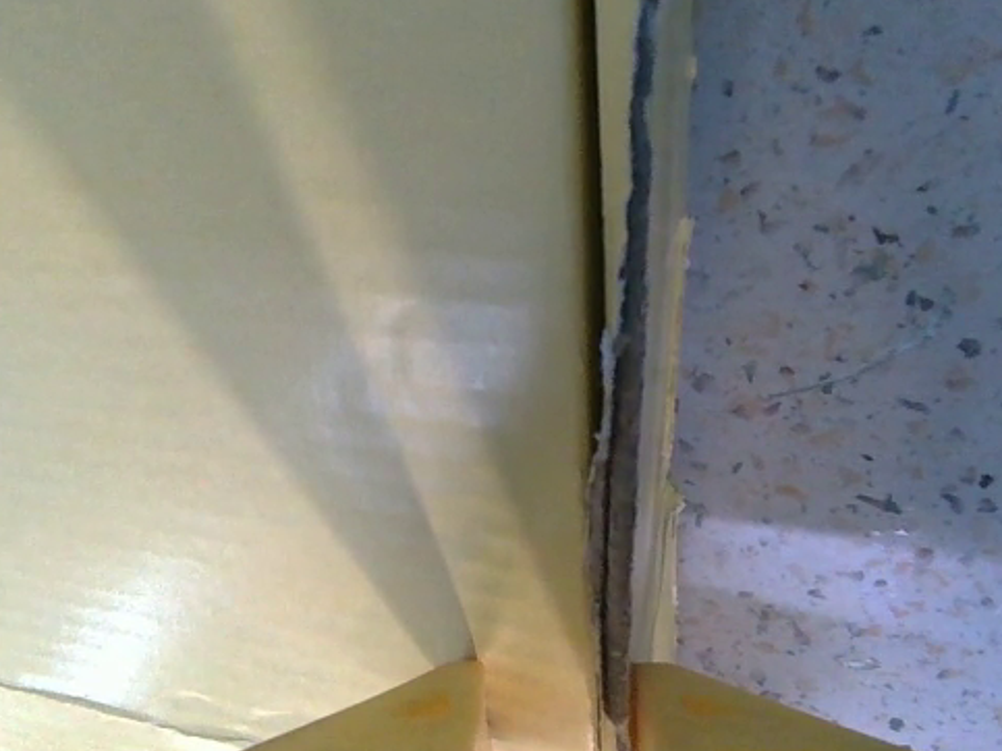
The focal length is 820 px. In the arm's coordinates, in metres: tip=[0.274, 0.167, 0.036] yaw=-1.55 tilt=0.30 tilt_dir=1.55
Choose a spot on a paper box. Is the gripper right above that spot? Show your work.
Paper box: pixel (198, 314)
Going straight down, the gripper lands at: (564, 706)
Error right in the picture ~ -0.035 m
Error up in the picture ~ 0.047 m
Picture right, in the arm's axes = (cos(yaw), sin(yaw)) = (cos(-1.55), sin(-1.55)) = (0.021, -1.000)
Picture up, in the arm's axes = (-sin(yaw), cos(yaw)) = (1.000, 0.021)
Move = error right * picture right + error up * picture up = -0.035 * (0.021, -1.000) + 0.047 * (1.000, 0.021) = (0.046, 0.036) m
Goal = tip + move = (0.274, 0.167) + (0.046, 0.036) = (0.320, 0.203) m
Distance to move = sqrt(0.046**2 + 0.036**2) = 0.058 m
Lined up (within 0.02 m)? 0.058 >= 0.02, so no
